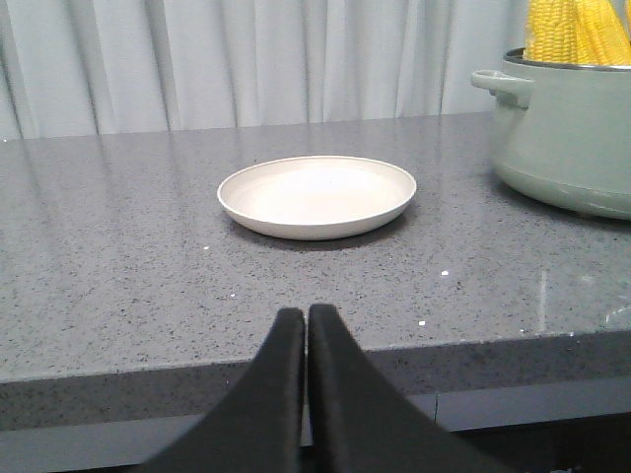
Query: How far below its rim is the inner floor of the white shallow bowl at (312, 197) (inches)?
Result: Around 0.9 inches.
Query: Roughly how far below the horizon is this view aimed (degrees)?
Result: Around 26 degrees.
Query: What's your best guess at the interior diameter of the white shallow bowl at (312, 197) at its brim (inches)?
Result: Around 7.4 inches.
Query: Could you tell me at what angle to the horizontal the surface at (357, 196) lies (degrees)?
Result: Around 3 degrees.
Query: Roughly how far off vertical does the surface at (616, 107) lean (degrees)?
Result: Around 6 degrees.
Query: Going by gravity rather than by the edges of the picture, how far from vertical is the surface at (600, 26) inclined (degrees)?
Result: Around 32 degrees.
